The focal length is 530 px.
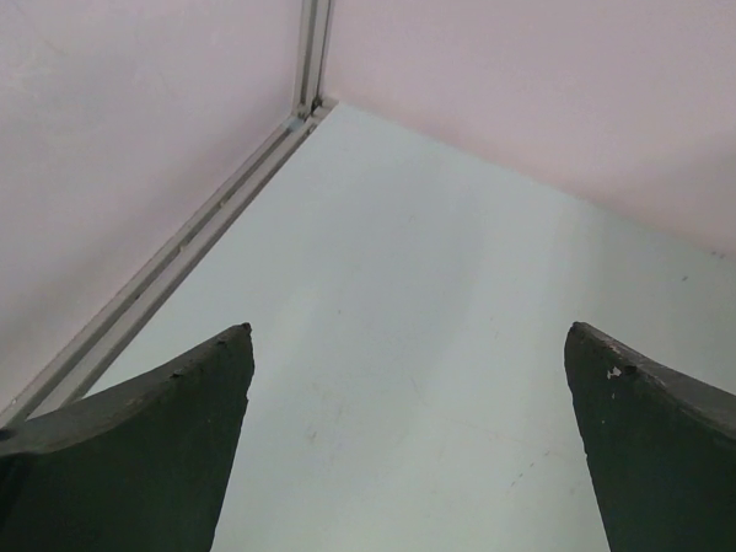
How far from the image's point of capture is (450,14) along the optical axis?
24.72 inches

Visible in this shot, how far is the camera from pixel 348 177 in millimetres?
642

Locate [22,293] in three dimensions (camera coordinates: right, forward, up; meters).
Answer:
(-0.259, 0.421, -0.013)

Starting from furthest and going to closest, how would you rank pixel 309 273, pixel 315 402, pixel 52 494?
pixel 309 273 → pixel 315 402 → pixel 52 494

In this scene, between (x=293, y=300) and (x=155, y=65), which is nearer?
(x=155, y=65)

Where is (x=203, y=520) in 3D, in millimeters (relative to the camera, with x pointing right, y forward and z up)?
(-35, 117, -53)

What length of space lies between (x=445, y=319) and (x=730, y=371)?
332mm

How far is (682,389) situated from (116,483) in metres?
0.096

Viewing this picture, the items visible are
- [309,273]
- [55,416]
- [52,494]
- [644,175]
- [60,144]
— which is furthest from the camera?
[644,175]

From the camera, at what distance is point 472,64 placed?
25.89 inches

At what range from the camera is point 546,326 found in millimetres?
549

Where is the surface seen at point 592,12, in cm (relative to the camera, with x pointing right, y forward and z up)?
(25.2, 56.7, 29.5)

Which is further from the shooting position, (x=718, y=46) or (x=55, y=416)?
(x=718, y=46)

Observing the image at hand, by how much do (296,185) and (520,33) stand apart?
32.1 cm

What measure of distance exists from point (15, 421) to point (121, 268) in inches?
6.10

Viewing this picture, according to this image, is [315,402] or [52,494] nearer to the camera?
[52,494]

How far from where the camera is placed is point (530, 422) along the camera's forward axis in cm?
47.3

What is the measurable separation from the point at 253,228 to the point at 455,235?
0.741 feet

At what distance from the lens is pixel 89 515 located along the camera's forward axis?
0.078 m

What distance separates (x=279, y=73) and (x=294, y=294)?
32.4 centimetres

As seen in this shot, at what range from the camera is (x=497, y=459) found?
44.4cm

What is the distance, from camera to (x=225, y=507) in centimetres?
38.8

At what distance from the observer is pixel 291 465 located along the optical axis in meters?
0.415
